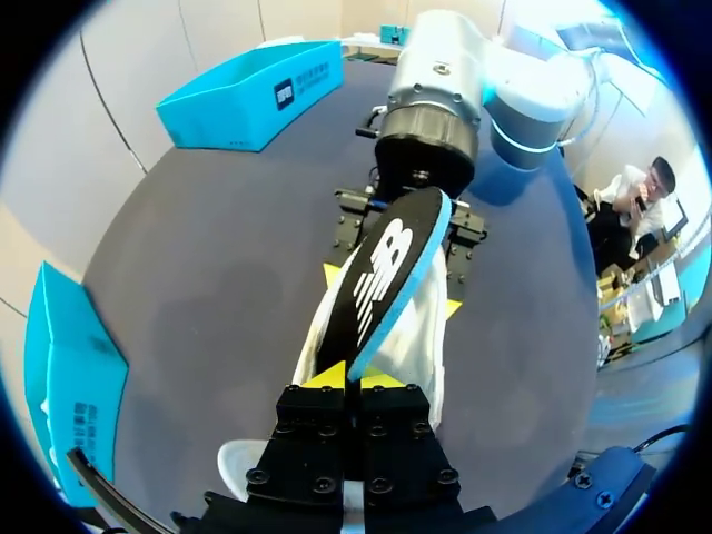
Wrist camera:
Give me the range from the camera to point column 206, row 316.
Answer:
about 234 millimeters
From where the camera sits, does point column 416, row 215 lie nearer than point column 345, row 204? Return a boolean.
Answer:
true
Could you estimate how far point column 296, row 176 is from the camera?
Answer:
about 322 millimeters
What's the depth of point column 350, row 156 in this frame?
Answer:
about 340 millimeters
